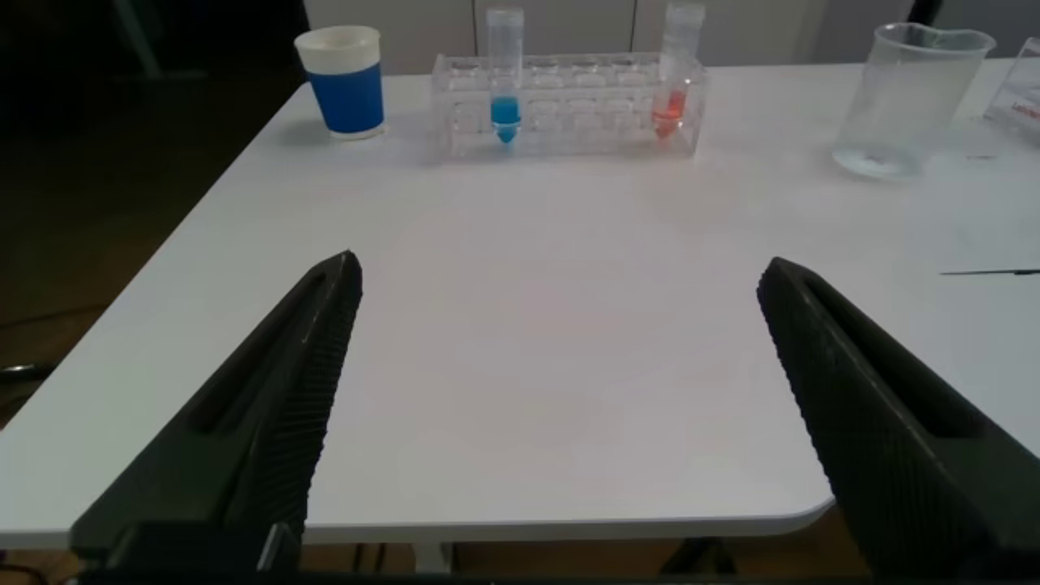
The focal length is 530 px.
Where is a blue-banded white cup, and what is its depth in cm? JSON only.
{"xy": [337, 49], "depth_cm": 46.1}
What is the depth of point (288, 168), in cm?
48.7
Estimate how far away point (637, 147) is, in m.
0.487
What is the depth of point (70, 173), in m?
2.151
